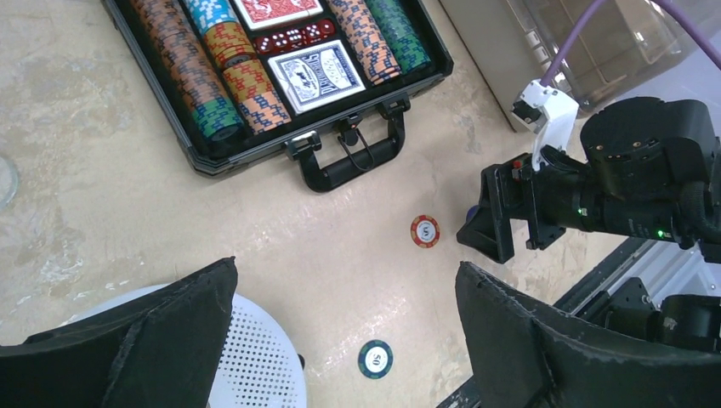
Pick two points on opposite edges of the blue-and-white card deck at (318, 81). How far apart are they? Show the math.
Actual span ≈ 6.7 cm
Edges: (306, 48), (327, 104)
Span in pixels = √((327 − 306)² + (104 − 48)²) = 60 px
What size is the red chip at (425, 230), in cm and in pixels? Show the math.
Actual span ≈ 3.9 cm
Edges: (425, 215), (425, 247)
Span in pixels = 247 − 215 = 32 px
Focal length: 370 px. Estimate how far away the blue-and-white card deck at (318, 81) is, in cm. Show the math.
Depth = focal length × actual span / span in pixels = 370 × 6.7 / 60 = 41.3 cm
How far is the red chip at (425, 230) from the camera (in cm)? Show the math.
Depth = focal length × actual span / span in pixels = 370 × 3.9 / 32 = 45.1 cm
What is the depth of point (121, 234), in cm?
32.1
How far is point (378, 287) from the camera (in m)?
0.410
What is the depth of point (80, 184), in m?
0.315
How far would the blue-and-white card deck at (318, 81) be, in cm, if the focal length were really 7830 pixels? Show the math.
Depth = focal length × actual span / span in pixels = 7830 × 6.7 / 60 = 874.4 cm
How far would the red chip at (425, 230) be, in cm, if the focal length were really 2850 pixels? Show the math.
Depth = focal length × actual span / span in pixels = 2850 × 3.9 / 32 = 347.3 cm
